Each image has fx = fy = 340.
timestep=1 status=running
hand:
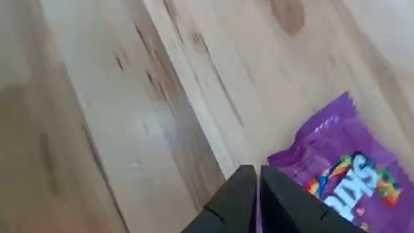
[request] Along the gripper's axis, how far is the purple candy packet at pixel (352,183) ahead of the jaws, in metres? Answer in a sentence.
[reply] The purple candy packet at pixel (352,183) is 0.029 m ahead.
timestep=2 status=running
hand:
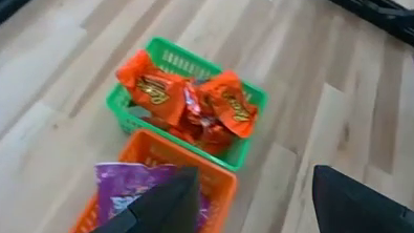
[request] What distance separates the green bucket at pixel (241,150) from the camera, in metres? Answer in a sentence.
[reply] The depth is 0.364 m.
